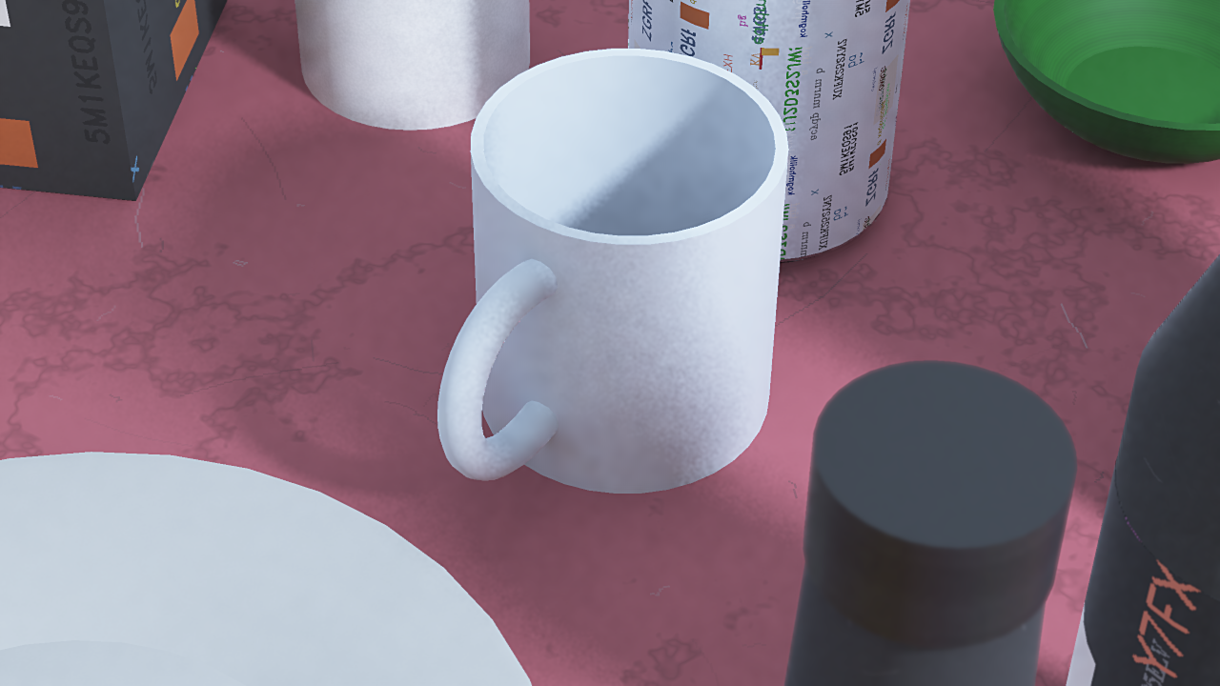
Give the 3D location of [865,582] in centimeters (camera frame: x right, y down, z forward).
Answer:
(2.9, 2.7, 26.8)

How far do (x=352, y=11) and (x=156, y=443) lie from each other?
14.4 centimetres

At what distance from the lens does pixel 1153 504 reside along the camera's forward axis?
0.41 m

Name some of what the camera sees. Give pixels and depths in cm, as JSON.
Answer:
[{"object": "mug", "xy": [618, 313], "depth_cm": 54.2}]

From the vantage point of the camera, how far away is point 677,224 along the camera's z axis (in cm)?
61.4

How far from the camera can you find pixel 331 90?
0.69m

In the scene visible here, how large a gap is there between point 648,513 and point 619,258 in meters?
0.08

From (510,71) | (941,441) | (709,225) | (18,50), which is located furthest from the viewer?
(510,71)

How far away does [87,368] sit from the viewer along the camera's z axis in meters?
0.61

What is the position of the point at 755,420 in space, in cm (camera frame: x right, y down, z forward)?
(3.6, 1.9, 59.3)

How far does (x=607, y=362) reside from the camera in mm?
553

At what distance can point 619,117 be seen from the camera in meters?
0.59

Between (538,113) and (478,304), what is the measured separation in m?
0.07

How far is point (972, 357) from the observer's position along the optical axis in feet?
2.03

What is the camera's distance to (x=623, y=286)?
0.54 metres

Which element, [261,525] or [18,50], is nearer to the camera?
[261,525]

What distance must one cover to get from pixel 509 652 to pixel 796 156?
166 mm

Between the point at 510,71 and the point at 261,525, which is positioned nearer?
the point at 261,525
